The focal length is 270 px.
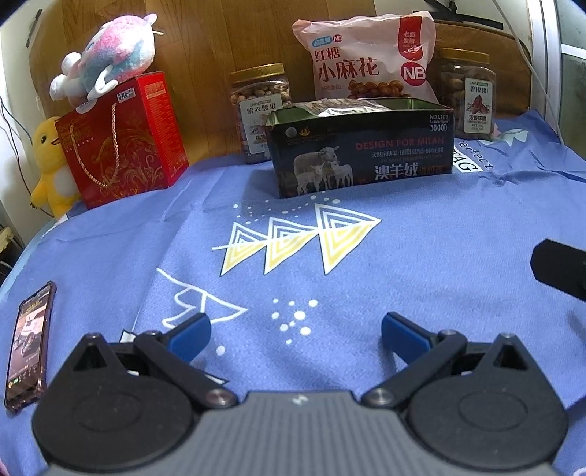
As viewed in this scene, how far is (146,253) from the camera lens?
236 millimetres

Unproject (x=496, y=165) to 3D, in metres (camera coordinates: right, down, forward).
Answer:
(0.260, -0.113, 0.279)

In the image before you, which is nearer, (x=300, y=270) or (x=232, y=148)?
(x=300, y=270)

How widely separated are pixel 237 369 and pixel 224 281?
0.240 ft

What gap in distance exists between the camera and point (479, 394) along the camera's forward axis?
0.169 ft

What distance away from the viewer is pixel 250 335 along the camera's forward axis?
155 millimetres

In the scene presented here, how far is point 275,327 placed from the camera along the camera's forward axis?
157 mm

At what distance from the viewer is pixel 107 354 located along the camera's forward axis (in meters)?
0.068

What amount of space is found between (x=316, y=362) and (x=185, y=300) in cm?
10.4

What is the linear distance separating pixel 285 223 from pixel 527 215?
23.7 centimetres

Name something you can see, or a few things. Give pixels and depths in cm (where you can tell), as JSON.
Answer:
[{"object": "pink plush", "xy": [110, 52]}, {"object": "pink snack bag", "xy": [366, 58], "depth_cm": 32.1}, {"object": "yellow duck plush", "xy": [49, 164]}, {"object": "dark open box", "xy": [360, 155], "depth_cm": 24.7}, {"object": "phone", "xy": [28, 345]}, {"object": "red gift box", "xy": [125, 140], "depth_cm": 33.2}]

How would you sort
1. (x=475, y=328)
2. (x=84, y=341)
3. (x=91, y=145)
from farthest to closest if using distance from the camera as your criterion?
(x=91, y=145), (x=475, y=328), (x=84, y=341)

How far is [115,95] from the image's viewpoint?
285 millimetres

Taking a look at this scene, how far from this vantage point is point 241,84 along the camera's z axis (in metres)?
0.335

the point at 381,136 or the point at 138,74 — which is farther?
the point at 138,74

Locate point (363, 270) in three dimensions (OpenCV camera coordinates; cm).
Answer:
(4.3, 1.3, 18.2)

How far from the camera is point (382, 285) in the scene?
168 mm
